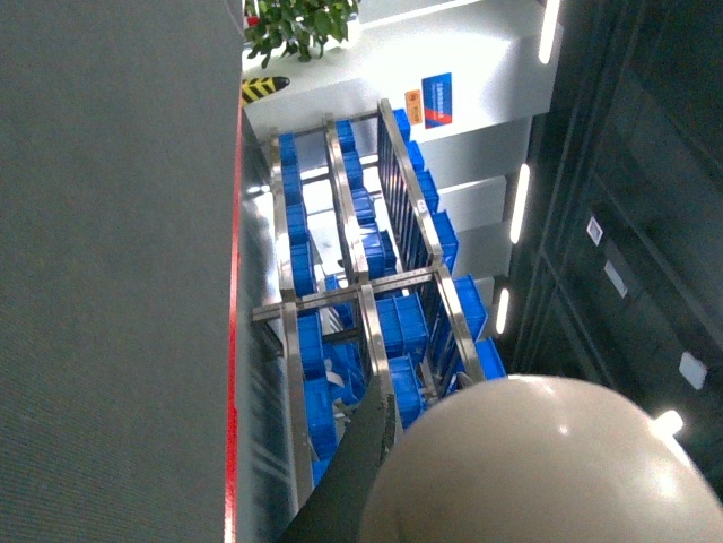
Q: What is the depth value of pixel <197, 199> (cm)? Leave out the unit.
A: 59.3
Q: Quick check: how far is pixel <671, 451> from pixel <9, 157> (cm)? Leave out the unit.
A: 35.9
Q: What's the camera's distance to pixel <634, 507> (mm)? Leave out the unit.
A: 69
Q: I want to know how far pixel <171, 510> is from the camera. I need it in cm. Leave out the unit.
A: 37.2
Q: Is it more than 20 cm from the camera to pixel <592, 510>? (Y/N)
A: N.
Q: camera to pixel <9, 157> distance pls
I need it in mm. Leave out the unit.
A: 279
